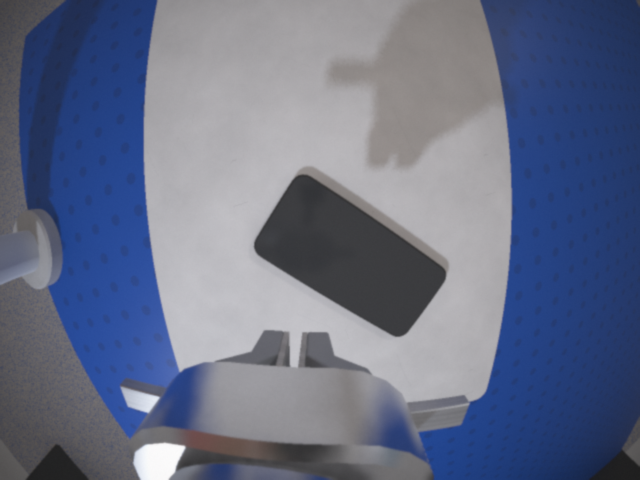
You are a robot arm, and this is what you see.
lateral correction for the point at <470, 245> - Right by 6 in.
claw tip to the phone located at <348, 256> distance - 4 in.
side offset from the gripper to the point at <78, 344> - Left by 11 in.
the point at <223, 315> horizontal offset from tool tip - Left by 3 in.
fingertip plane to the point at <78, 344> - 4 in.
